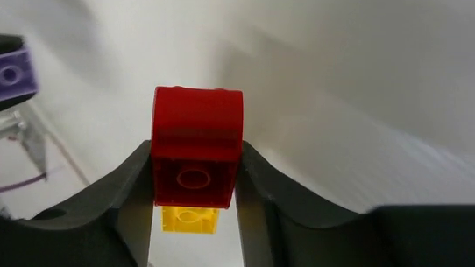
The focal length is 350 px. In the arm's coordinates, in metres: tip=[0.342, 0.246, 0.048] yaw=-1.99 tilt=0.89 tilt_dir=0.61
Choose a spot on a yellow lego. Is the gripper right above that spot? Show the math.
Yellow lego: at (178, 220)
Going straight down, the gripper lands at: (274, 105)
Gap right in the picture ≈ -0.005 m
Gap up in the picture ≈ -0.041 m
Picture right, in the arm's axes = (cos(yaw), sin(yaw)) = (cos(-1.99), sin(-1.99)) = (-0.407, -0.913)
Picture up, in the arm's axes = (-sin(yaw), cos(yaw)) = (0.913, -0.407)
Move = gap right × picture right + gap up × picture up = -0.005 × (-0.407, -0.913) + (-0.041) × (0.913, -0.407) = (-0.035, 0.021) m
Goal = tip + move = (0.342, 0.246) + (-0.035, 0.021) = (0.307, 0.267) m
Length of the move = √((-0.035)² + 0.021²) = 0.041 m
Lined up (within 0.02 m)? 0.041 ≥ 0.02, so no
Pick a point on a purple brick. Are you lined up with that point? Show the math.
Purple brick: at (8, 72)
Going straight down, the gripper lands at: (274, 105)
Gap right in the picture ≈ -0.155 m
Gap up in the picture ≈ 0.000 m
Picture right, in the arm's axes = (cos(yaw), sin(yaw)) = (cos(-1.99), sin(-1.99)) = (-0.407, -0.913)
Picture up, in the arm's axes = (-sin(yaw), cos(yaw)) = (0.913, -0.407)
Move = gap right × picture right + gap up × picture up = -0.155 × (-0.407, -0.913) + 0.000 × (0.913, -0.407) = (0.063, 0.142) m
Goal = tip + move = (0.342, 0.246) + (0.063, 0.142) = (0.405, 0.388) m
Length of the move = √(0.063² + 0.142²) = 0.155 m
Lined up (within 0.02 m)? 0.155 ≥ 0.02, so no
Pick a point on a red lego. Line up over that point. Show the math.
Red lego: at (197, 129)
Going straight down, the gripper lands at: (274, 105)
Gap right in the picture ≈ 0.017 m, ignoring height (the point only appears left of the landing spot because of the viewpoint)
Gap up in the picture ≈ 0.022 m, ignoring height (the point only appears below the landing spot because of the viewpoint)
Picture right, in the arm's axes = (cos(yaw), sin(yaw)) = (cos(-1.99), sin(-1.99)) = (-0.407, -0.913)
Picture up, in the arm's axes = (-sin(yaw), cos(yaw)) = (0.913, -0.407)
Move = gap right × picture right + gap up × picture up = 0.017 × (-0.407, -0.913) + 0.022 × (0.913, -0.407) = (0.013, -0.024) m
Goal = tip + move = (0.342, 0.246) + (0.013, -0.024) = (0.355, 0.222) m
Length of the move = √(0.013² + (-0.024)²) = 0.027 m
Lined up to begin with (within 0.02 m)? 0.027 ≥ 0.02, so no
